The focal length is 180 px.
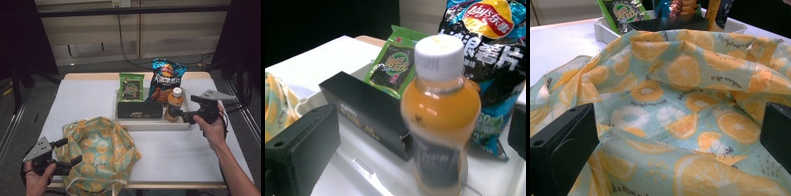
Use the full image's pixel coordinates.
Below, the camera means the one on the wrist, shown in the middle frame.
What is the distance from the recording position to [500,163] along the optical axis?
210mm

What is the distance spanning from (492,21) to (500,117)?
10.9 centimetres

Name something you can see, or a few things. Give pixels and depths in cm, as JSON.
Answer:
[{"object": "bottle", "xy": [439, 110], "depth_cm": 11.7}]

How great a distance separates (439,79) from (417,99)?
0.02m

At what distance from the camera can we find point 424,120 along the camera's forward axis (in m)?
0.12

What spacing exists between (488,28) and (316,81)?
1.246ft

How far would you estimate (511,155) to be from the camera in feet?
0.71

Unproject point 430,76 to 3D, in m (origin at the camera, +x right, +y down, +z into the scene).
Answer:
(0.022, -0.014, 0.113)

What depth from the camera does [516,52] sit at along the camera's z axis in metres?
0.17

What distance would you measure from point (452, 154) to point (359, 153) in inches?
6.22

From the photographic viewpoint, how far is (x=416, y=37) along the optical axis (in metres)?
0.34

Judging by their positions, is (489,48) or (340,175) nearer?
(489,48)

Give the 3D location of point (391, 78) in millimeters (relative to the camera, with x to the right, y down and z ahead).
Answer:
(-6, -36, 337)

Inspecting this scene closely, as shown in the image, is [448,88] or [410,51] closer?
[448,88]

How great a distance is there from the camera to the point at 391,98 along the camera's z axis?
0.25 m

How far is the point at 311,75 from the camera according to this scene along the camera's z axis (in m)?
0.46

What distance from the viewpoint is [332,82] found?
303mm

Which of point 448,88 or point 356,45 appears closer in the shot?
point 448,88
